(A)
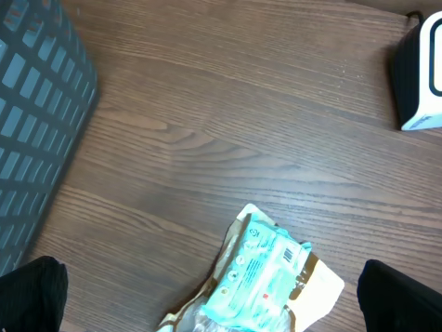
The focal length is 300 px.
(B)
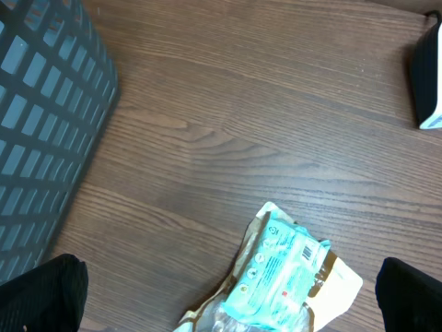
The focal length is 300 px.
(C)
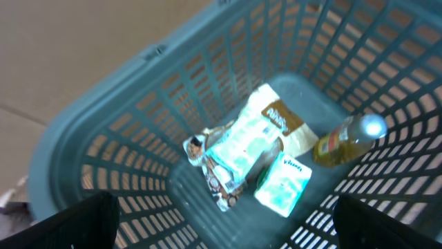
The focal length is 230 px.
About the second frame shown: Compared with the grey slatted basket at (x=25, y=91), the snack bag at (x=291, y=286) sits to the right in the photo.
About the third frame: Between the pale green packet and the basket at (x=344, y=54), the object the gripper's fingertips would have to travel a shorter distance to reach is the pale green packet.
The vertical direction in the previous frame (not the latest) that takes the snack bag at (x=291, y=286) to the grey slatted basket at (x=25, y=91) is up.
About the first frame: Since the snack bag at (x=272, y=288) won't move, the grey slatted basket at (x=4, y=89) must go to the right in the image to meet it.
